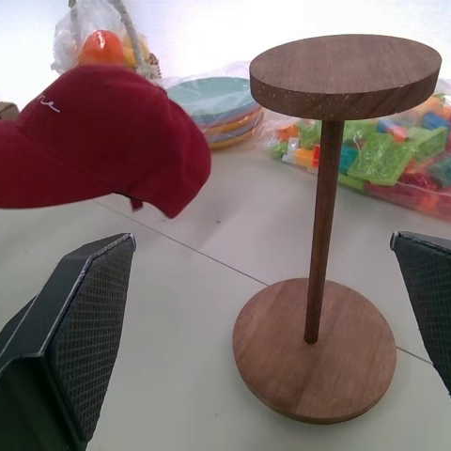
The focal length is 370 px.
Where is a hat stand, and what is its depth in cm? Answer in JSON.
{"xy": [314, 345], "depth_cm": 31.5}
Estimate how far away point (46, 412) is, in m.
0.060
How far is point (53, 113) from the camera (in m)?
0.317
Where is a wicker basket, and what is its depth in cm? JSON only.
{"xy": [147, 68], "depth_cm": 73.3}
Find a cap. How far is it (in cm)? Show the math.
Position in the image: (151, 159)
Edges: (58, 204), (65, 74)
Apparent span = sqrt((65 - 58)^2 + (204 - 74)^2) = 130 px
Real span: about 11.3 cm
Depth = focal length * real span / apparent span = 370 * 11.3 / 130 = 32.2 cm
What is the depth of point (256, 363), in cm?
30.9
